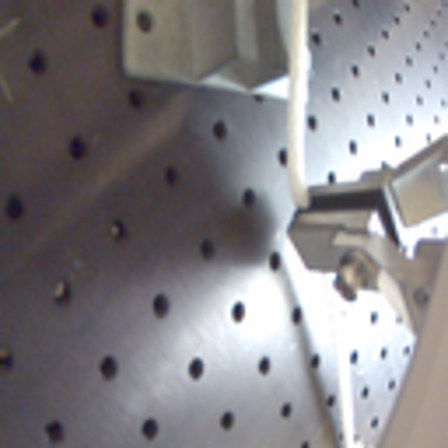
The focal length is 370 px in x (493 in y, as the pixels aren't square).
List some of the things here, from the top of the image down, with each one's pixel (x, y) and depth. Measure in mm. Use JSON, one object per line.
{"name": "white cable", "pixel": [299, 75], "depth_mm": 120}
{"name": "white cable", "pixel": [337, 323], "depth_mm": 176}

